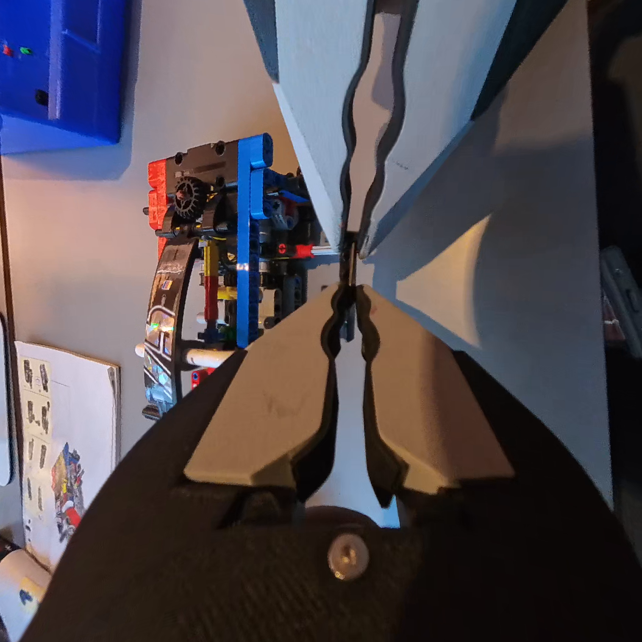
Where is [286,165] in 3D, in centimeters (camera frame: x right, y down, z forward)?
(-1.9, -9.7, 21.4)

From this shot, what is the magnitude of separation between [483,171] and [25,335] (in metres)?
0.512

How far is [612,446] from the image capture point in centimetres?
21.7

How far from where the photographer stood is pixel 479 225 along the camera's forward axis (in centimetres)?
15.3

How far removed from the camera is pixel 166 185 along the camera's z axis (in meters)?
0.203

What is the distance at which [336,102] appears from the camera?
0.101 metres

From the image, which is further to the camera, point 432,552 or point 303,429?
point 303,429

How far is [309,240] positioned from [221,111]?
0.119 metres

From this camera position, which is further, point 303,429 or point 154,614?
point 303,429

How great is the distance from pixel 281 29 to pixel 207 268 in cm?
12.4

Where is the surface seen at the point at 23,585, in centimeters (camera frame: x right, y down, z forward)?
(-31.0, 28.0, 39.9)

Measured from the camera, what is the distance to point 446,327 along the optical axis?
16.5cm

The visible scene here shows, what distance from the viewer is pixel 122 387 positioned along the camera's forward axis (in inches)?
12.94

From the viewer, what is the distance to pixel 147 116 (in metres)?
0.289

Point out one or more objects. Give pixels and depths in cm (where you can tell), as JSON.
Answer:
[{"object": "partly built lego car", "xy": [227, 255]}, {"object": "blue parts tray", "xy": [34, 22], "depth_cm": 38.1}]

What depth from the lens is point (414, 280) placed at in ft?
0.566

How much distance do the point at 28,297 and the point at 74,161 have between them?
0.175 metres

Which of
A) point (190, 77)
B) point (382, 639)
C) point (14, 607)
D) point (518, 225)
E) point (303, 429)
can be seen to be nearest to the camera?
point (382, 639)
